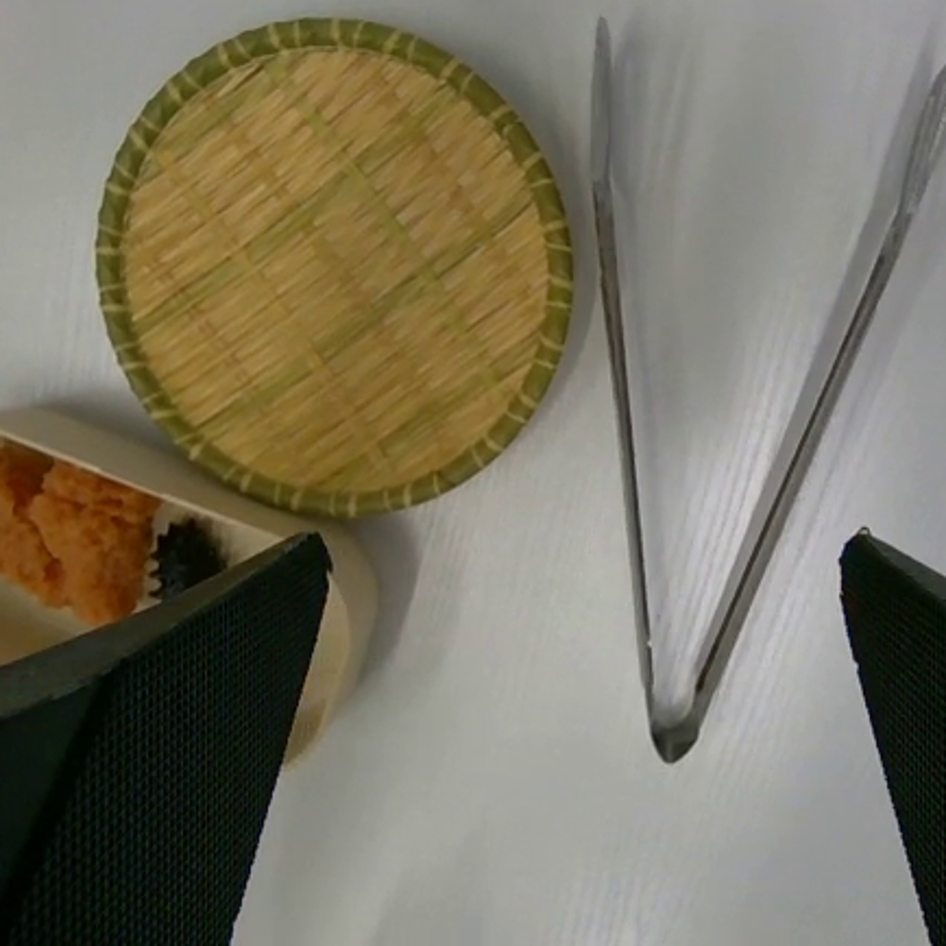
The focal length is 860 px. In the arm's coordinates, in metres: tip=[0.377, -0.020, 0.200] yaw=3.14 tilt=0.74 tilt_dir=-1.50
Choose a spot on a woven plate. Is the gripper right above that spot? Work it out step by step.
Woven plate: pixel (334, 238)
Spot straight below the gripper: (614, 419)
Offset right in the picture ≈ -0.106 m
Offset up in the picture ≈ 0.068 m
Picture right, in the arm's axes = (cos(yaw), sin(yaw)) = (cos(3.14), sin(3.14)) = (-1.000, 0.002)
Picture up, in the arm's axes = (-sin(yaw), cos(yaw)) = (-0.002, -1.000)
Move = offset right × picture right + offset up × picture up = -0.106 × (-1.000, 0.002) + 0.068 × (-0.002, -1.000) = (0.106, -0.068) m
Target = tip + move = (0.377, -0.020) + (0.106, -0.068) = (0.483, -0.088) m
Distance to move = √(0.106² + (-0.068)²) = 0.126 m
Lined up (within 0.02 m)? 0.126 ≥ 0.02, so no
